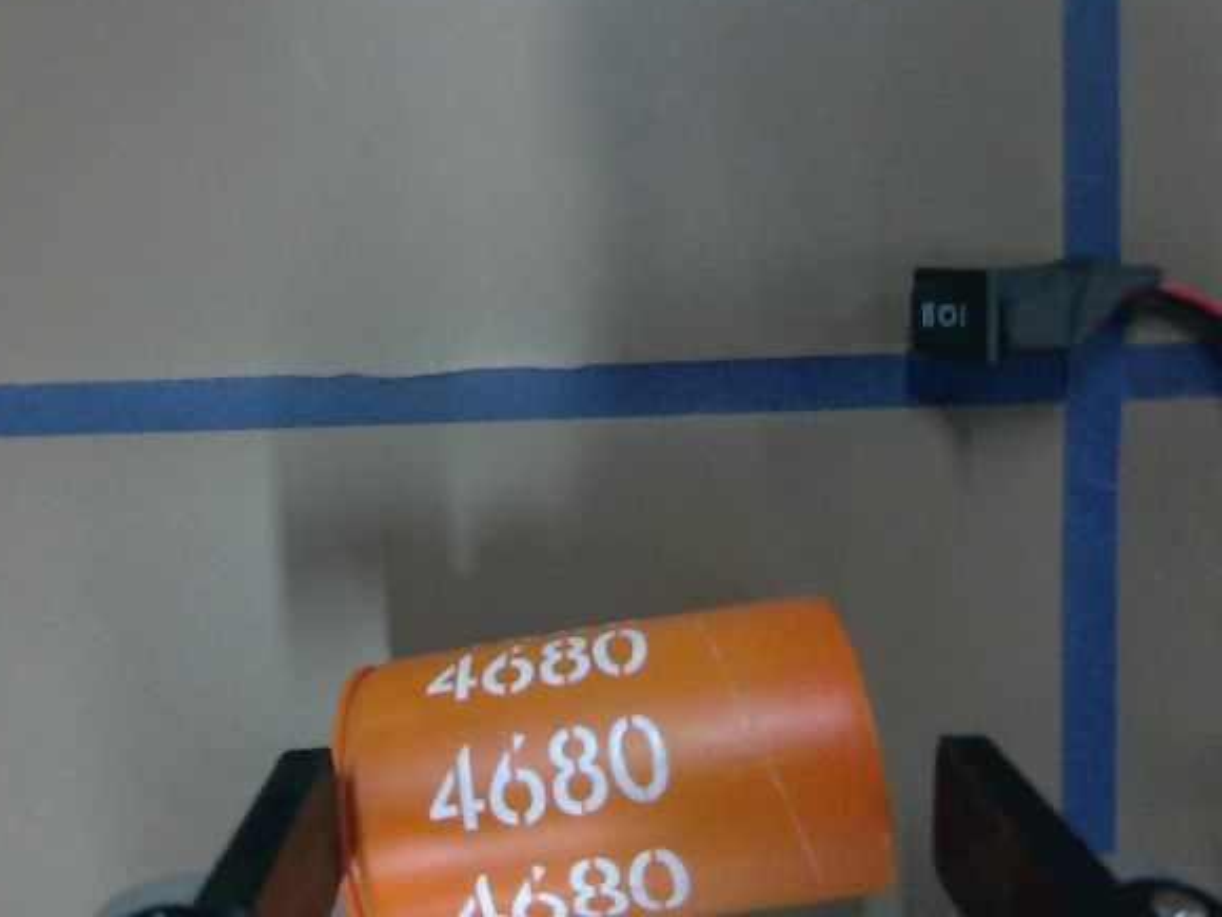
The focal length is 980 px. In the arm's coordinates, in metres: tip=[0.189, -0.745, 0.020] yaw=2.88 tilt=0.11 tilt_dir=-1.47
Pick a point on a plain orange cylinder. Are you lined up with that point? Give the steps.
Plain orange cylinder: at (681, 764)
Where the gripper would land: (629, 765)
Offset right in the image ≈ 0.007 m
Offset up in the image ≈ 0.008 m
Image right, in the arm's axes = (cos(yaw), sin(yaw)) = (cos(2.88), sin(2.88)) = (-0.966, 0.259)
Image up, in the arm's axes = (-sin(yaw), cos(yaw)) = (-0.259, -0.966)
Move = offset right × image right + offset up × image up = 0.007 × (-0.966, 0.259) + 0.008 × (-0.259, -0.966) = (-0.009, -0.006) m
Goal = tip + move = (0.189, -0.745) + (-0.009, -0.006) = (0.180, -0.751) m
Distance to move = √((-0.009)² + (-0.006)²) = 0.011 m
Lined up (within 0.02 m)? 0.011 < 0.02, so yes
